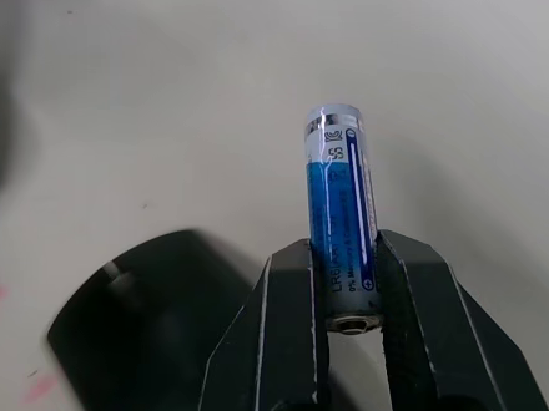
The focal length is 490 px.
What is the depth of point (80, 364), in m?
0.13
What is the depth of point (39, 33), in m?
0.20
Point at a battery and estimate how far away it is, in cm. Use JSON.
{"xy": [340, 183], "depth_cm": 10.2}
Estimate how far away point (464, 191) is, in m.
0.17
